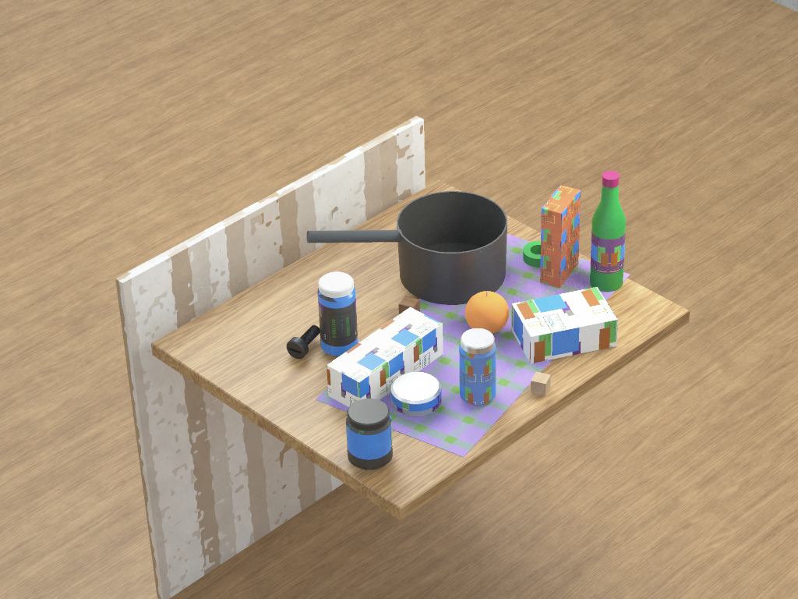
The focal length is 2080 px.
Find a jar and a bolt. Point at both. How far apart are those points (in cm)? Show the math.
Jar: pixel (477, 366), depth ≈ 344.3 cm
Bolt: pixel (302, 342), depth ≈ 359.7 cm
Gap in the image plane ≈ 29.9 cm
Depth gap = 359.7 - 344.3 = 15.4 cm
Total distance = √(gap in the image plane² + depth gap²) = √(29.9² + 15.4²) = 33.6 cm
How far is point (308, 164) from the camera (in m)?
5.35
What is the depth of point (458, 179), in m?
5.28
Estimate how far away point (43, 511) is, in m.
4.30
